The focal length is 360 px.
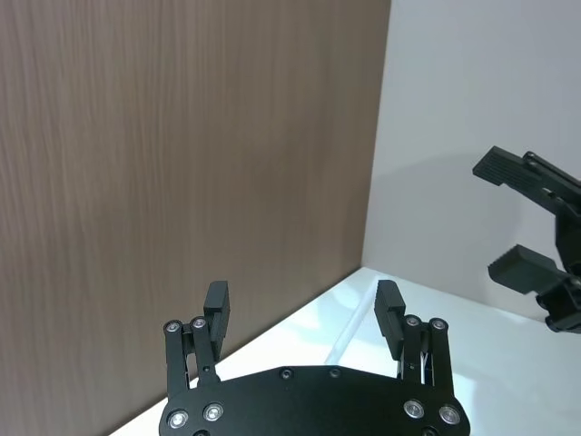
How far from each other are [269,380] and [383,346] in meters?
0.411

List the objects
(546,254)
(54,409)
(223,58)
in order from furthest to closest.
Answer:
(546,254) → (223,58) → (54,409)

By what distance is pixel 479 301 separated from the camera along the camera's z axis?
661mm

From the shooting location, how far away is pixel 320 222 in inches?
23.36

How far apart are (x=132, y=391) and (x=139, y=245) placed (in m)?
0.155

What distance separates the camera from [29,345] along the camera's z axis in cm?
26.8

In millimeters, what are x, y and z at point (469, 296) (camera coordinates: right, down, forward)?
(339, 145, 669)

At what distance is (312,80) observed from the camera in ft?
1.608

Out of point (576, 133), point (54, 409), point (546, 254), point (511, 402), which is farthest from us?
point (546, 254)

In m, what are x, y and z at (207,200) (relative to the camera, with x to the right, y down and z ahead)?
(-0.088, -0.021, 0.385)

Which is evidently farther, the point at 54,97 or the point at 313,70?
the point at 313,70

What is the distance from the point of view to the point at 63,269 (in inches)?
10.89

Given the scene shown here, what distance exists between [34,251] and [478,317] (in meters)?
0.649

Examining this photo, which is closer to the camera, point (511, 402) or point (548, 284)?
point (548, 284)

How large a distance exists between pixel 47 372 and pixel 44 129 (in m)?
0.191

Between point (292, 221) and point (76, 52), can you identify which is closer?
point (76, 52)

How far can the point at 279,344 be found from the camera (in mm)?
500

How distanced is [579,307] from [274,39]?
39.2cm

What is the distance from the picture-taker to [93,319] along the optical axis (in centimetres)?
30.6

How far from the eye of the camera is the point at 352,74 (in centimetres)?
56.9

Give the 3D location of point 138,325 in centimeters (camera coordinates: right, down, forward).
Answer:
(-14.8, 10.3, 34.7)

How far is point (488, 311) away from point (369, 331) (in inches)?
10.89

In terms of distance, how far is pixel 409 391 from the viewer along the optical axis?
0.362 ft
